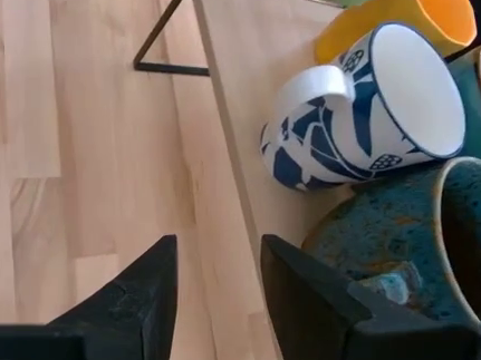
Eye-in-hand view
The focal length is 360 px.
Prompt: Sorting objects by depth in ascending order, with depth measured from the camera, which comes first, the orange mug near x=441, y=3 or the white handle near x=321, y=79? Answer in JSON.
Response: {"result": "the white handle"}

Prompt: If the gripper were directly over the white handle near x=321, y=79 but should be over the orange mug near x=441, y=3, which way should it shift to correct the error, left or right? Answer in JSON.
Response: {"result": "right"}

Prompt: To bring the camera into contact with one of the orange mug near x=441, y=3 or the white handle near x=321, y=79, which needs less travel? Answer in JSON.
Response: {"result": "the white handle"}

Prompt: If the white handle near x=321, y=79 rolls and bumps the orange mug near x=441, y=3, does the orange mug near x=441, y=3 get pushed left or right as the camera sees it? Answer in JSON.
Response: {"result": "right"}

Prompt: In top-left-origin pixel coordinates, is the y of the white handle near x=321, y=79 minus the y of the orange mug near x=441, y=3 negative or positive? Answer in JSON.
Response: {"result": "positive"}

Prompt: Treated as a south-up map, would the white handle near x=321, y=79 lie to the south of the orange mug near x=441, y=3? Answer in JSON.
Response: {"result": "no"}

